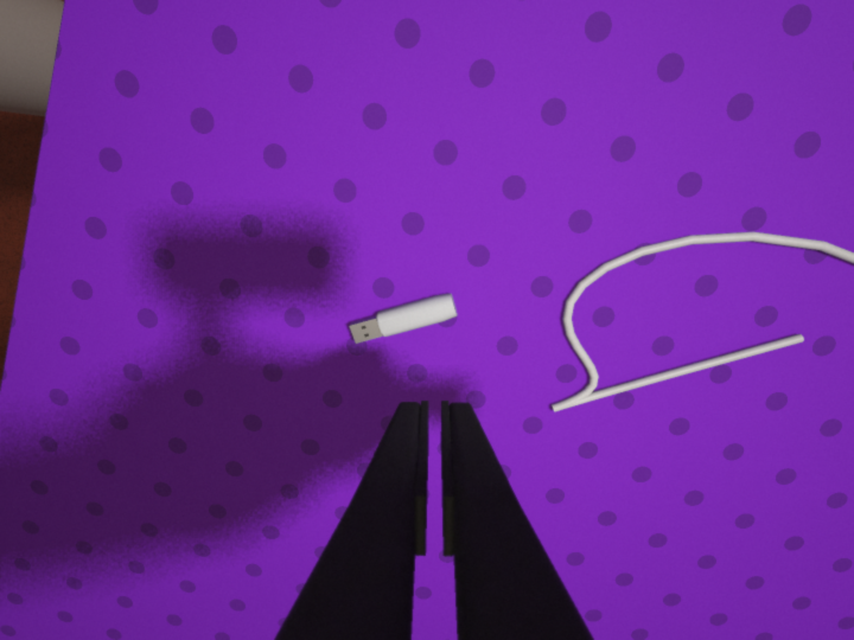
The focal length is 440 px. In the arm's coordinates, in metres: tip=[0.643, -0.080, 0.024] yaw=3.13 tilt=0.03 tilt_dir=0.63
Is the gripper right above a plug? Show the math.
Plug: pixel (405, 318)
Spot straight below the gripper: (440, 320)
Error right in the image ≈ -0.014 m
Error up in the image ≈ 0.001 m
Image right, in the arm's axes = (cos(yaw), sin(yaw)) = (cos(3.13), sin(3.13)) = (-1.000, 0.012)
Image up, in the arm's axes = (-sin(yaw), cos(yaw)) = (-0.012, -1.000)
Move = error right × image right + error up × image up = -0.014 × (-1.000, 0.012) + 0.001 × (-0.012, -1.000) = (0.014, -0.001) m
Goal = tip + move = (0.643, -0.080) + (0.014, -0.001) = (0.657, -0.081) m
Distance to move = √(0.014² + (-0.001)²) = 0.014 m
Lined up (within 0.02 m)? 0.014 < 0.02, so yes
